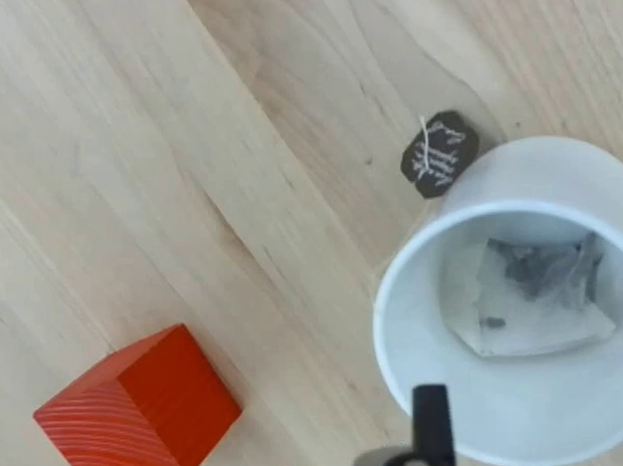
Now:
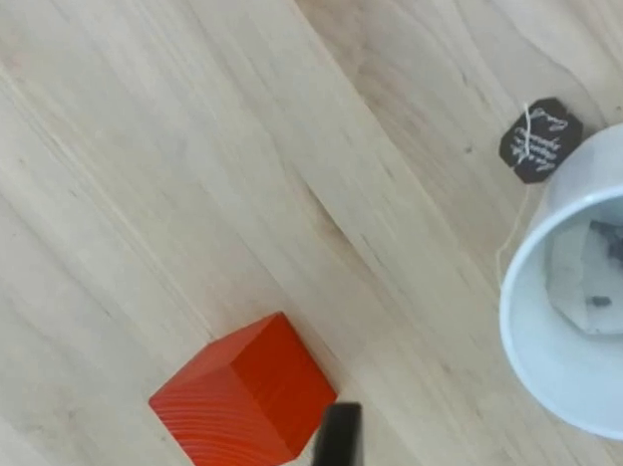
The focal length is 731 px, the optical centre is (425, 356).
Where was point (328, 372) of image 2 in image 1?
[232, 388]
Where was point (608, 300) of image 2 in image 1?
[503, 321]
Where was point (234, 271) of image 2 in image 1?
[133, 280]
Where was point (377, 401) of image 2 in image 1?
[282, 418]
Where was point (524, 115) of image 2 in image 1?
[423, 129]
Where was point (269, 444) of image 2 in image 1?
[161, 462]
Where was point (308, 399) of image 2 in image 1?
[208, 415]
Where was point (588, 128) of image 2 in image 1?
[486, 143]
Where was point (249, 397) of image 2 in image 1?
[138, 413]
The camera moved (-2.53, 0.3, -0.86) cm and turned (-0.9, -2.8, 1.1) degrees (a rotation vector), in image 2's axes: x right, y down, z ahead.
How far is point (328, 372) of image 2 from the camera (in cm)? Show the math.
Same point in image 1: (232, 388)
Lens distortion: small
Corrected for the turn = (232, 388) rotated by (0.9, 2.8, -1.1) degrees = (270, 380)
Shift in x = 270 - 328 = -58 px
Pixels from centre = 270 - 425 = -155 px
Depth = (focal length * move right - pixels from centre * move ahead) / shift = (731 * (-2.53) - (-155) * (-0.86)) / (-58) = (-1849.43 - 133.3) / (-58) = -1982.73 / (-58) = 34.2 cm
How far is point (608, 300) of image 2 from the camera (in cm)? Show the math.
Same point in image 1: (503, 321)
Lens distortion: small
Corrected for the turn = (503, 321) rotated by (0.9, 2.8, -1.1) degrees = (539, 307)
Shift in x = 539 - 608 = -69 px
Pixels from centre = 539 - 425 = 114 px
Depth = (focal length * move right - pixels from centre * move ahead) / shift = (731 * (-2.53) - 114 * (-0.86)) / (-69) = (-1849.43 - (-98.04)) / (-69) = -1751.39 / (-69) = 25.4 cm
